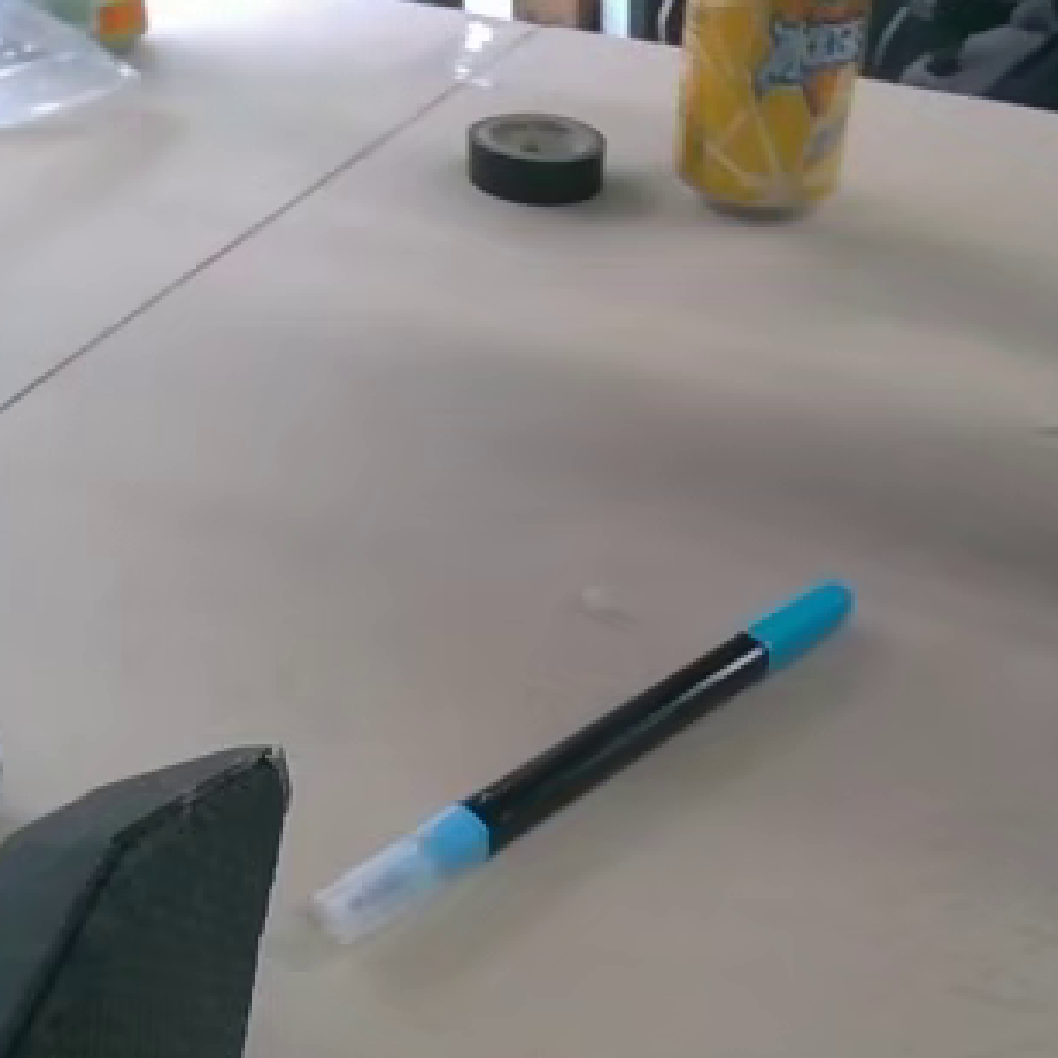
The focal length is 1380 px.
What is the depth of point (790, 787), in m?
0.27
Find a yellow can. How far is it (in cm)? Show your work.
Location: (773, 53)
Edge pixels: (682, 45), (864, 62)
Size in pixels = √((864 − 682)² + (62 − 45)²) = 183 px
Actual size ≈ 6.5 cm
Depth = focal length × actual size / size in pixels = 1380 × 6.5 / 183 = 49.0 cm
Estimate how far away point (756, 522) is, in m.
0.34
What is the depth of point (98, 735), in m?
0.26
